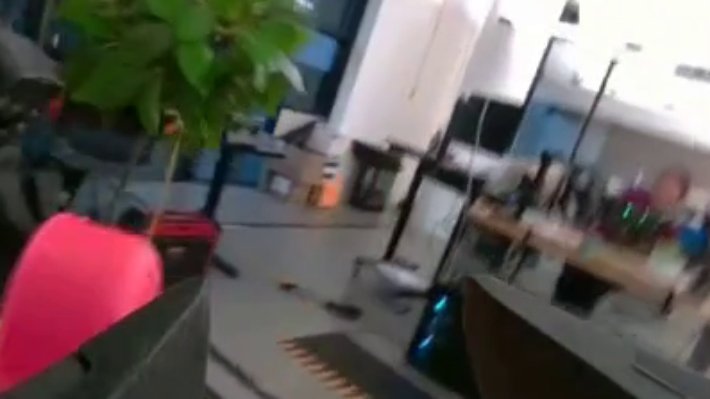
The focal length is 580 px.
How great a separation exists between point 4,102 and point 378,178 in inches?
217.84

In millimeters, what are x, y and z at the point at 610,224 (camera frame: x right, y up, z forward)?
(1419, -140, 3417)

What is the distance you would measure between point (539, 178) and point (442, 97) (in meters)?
2.505

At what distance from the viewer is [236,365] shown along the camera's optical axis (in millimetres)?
2440

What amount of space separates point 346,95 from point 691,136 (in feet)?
8.949

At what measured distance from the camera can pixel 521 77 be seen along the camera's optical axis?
528.2 cm

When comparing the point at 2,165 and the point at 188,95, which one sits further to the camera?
the point at 188,95

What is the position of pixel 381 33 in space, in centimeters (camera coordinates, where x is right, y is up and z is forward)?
(23.2, 152.3, 535.9)

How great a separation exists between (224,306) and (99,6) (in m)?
2.642

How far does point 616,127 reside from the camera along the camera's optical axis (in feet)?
14.297

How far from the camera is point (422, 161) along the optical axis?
3741mm

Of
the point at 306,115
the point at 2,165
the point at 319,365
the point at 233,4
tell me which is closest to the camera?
the point at 2,165

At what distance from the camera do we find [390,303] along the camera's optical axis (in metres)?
3.906

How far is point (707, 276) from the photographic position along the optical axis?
3.342 m

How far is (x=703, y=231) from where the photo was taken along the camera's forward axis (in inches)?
134.21

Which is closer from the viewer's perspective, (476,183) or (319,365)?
(319,365)

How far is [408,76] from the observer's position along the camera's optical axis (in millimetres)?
5632

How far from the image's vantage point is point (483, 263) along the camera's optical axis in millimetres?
3365

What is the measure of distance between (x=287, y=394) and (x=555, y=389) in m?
2.439

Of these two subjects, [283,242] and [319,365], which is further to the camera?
[283,242]

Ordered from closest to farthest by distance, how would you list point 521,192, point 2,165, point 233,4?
point 2,165, point 233,4, point 521,192

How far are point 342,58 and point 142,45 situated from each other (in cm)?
516.2

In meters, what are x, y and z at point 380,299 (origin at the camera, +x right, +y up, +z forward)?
(0.156, -0.662, 3.890)
